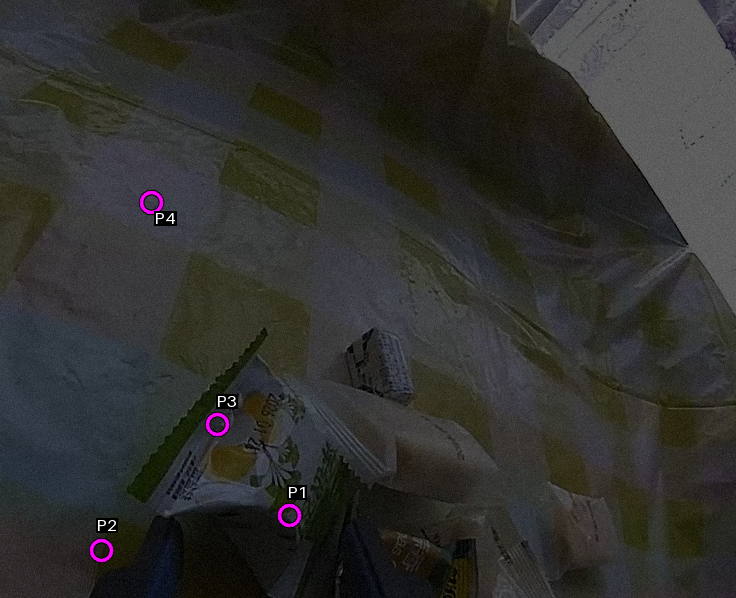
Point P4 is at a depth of nineteen centimetres.
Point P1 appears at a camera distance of ten centimetres.
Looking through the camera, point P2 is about ten centimetres away.
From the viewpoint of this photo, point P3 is ten centimetres away.
